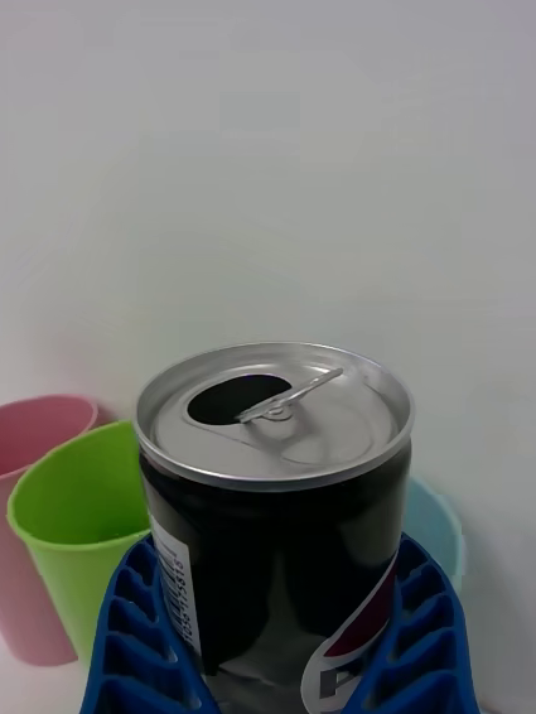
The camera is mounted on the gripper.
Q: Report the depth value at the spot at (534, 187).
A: 240 millimeters from the camera.
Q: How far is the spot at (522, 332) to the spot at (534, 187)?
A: They're about 74 millimeters apart.
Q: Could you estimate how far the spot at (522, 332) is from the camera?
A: Roughly 265 millimeters.
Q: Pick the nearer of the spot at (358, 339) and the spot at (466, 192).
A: The spot at (466, 192) is the nearer one.
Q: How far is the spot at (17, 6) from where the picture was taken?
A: I'd say 371 millimeters.
